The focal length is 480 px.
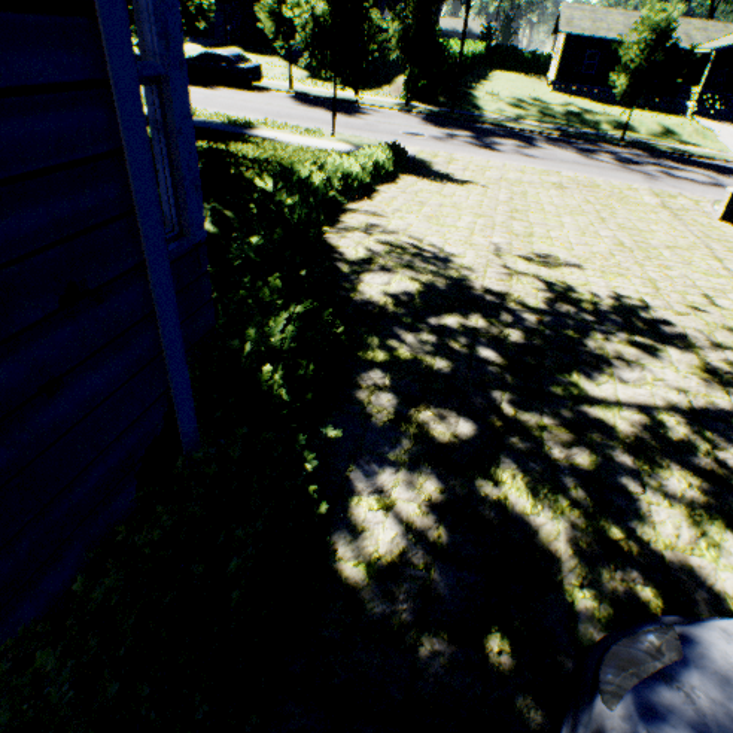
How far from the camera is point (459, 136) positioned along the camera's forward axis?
2109 centimetres

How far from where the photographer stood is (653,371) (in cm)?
509

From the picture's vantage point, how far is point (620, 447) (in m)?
4.11

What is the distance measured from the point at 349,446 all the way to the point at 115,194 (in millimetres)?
2587

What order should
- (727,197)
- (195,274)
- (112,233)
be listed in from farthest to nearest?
(727,197), (195,274), (112,233)

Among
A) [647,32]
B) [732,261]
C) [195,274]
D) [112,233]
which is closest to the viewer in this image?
[112,233]

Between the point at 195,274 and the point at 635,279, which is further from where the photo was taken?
the point at 635,279

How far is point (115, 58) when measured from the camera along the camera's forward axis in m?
1.71

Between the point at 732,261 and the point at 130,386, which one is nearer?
the point at 130,386

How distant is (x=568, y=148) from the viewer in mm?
21384

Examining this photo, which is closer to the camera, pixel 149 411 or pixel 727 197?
pixel 149 411

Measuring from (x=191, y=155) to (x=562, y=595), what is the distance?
12.1ft

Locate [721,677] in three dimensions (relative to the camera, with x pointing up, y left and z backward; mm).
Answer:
(-1198, -1380, -1800)

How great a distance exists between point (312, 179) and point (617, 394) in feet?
21.1

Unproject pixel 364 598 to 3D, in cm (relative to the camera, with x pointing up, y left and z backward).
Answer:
(-139, 0, -298)

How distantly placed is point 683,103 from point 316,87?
2835 centimetres

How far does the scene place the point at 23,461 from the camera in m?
1.82

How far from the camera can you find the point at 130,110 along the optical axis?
6.00 feet

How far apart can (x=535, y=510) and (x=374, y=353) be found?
2251 millimetres

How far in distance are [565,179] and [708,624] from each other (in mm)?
16820

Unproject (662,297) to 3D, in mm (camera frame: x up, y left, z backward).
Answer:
(1044, -4467, -6747)

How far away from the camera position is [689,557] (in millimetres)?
3267

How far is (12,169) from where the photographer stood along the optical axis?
4.90 feet
